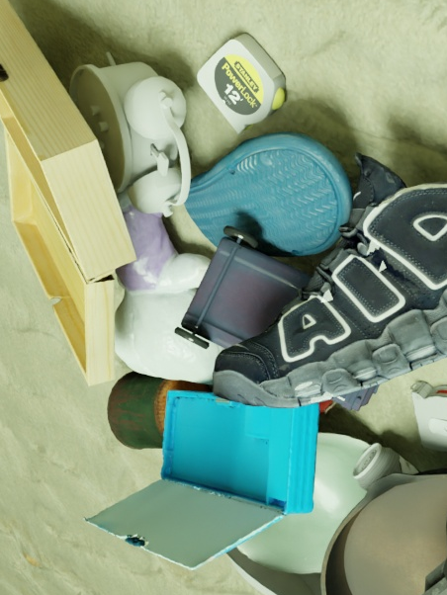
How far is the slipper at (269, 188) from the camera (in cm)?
72.9
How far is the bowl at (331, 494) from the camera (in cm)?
87.9
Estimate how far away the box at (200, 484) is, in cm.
78.3
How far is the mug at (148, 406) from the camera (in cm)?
95.2
